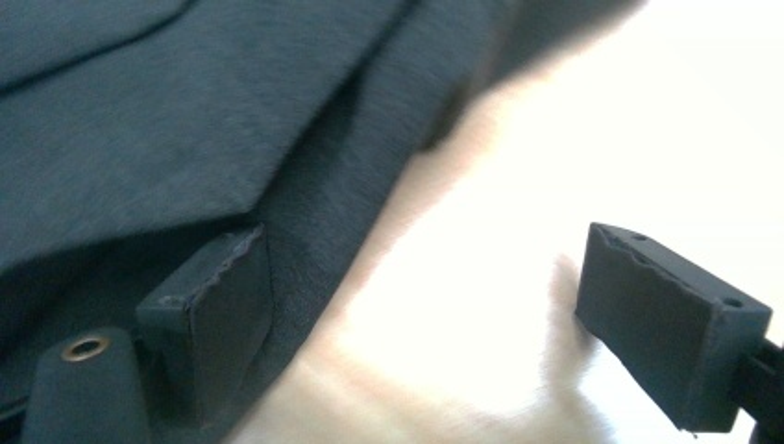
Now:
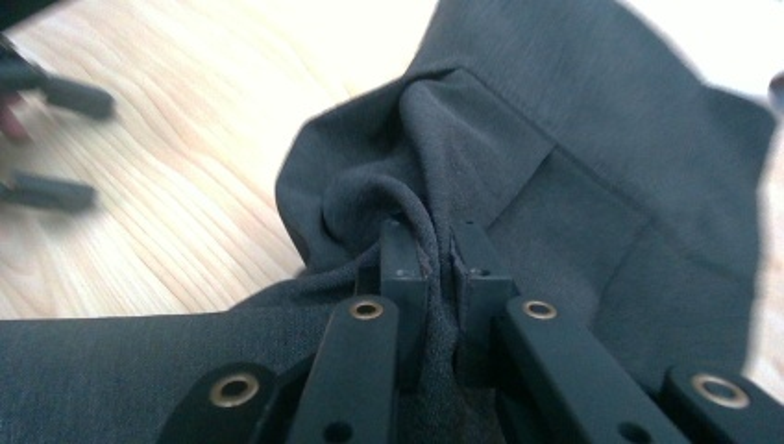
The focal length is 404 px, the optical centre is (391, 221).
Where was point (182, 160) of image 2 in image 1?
out of view
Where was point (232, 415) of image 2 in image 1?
on the gripper
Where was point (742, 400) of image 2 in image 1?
on the gripper
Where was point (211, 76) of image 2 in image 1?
out of view
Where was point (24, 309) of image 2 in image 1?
out of view
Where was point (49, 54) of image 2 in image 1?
out of view
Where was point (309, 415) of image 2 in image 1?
on the gripper
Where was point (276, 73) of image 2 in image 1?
out of view
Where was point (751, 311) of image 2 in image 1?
out of view
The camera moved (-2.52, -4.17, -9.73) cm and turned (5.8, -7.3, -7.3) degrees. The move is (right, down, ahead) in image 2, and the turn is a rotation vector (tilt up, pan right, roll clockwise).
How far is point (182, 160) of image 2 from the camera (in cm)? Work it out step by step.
Same point in image 1: out of view, so can't triangulate
Estimated depth ≈ 27.7 cm
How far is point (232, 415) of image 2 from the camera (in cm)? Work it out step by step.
Same point in image 1: it moves with the camera, so can't triangulate
Estimated depth ≈ 5.2 cm
